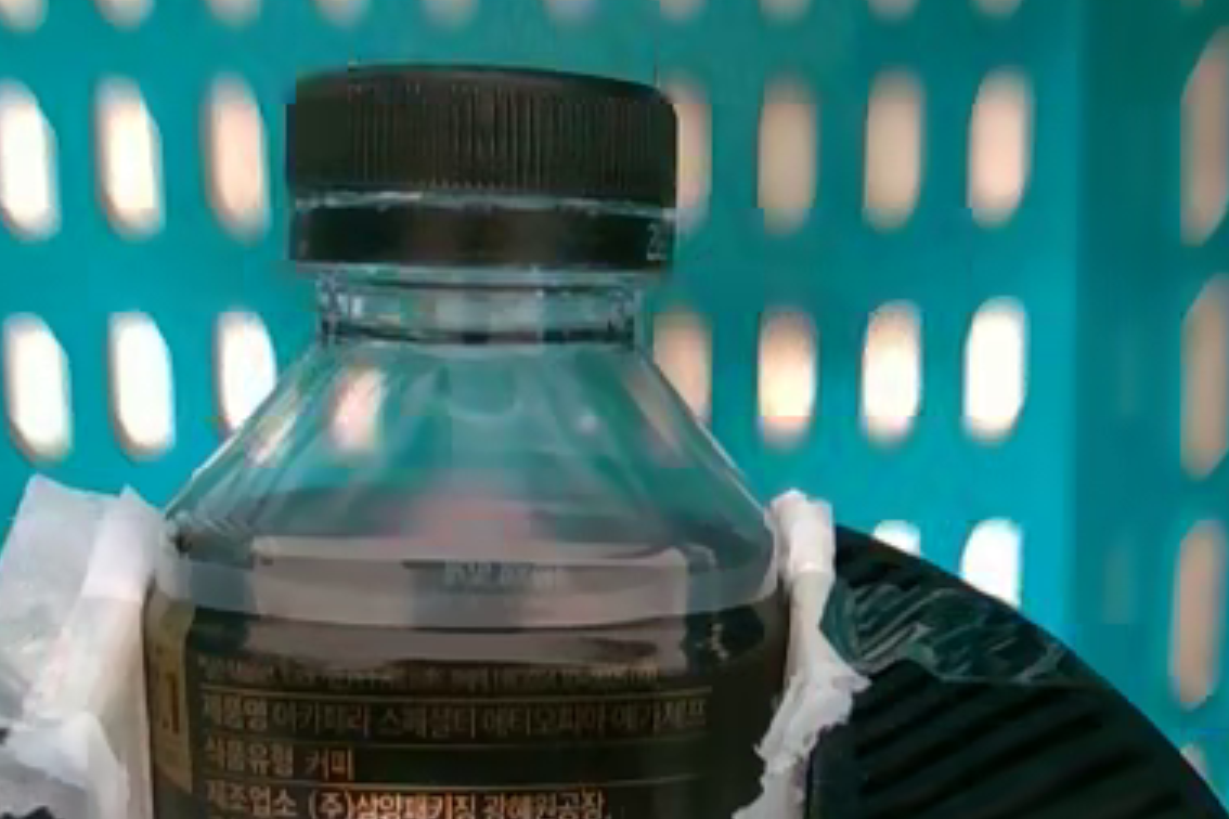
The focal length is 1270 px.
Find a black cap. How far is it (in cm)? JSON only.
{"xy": [421, 164], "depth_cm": 10.2}
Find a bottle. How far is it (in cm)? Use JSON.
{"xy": [466, 622], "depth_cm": 9.6}
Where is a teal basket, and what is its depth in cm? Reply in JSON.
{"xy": [1136, 173], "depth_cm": 19.6}
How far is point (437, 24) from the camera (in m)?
0.208
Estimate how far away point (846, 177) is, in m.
0.211
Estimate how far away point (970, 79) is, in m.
0.209
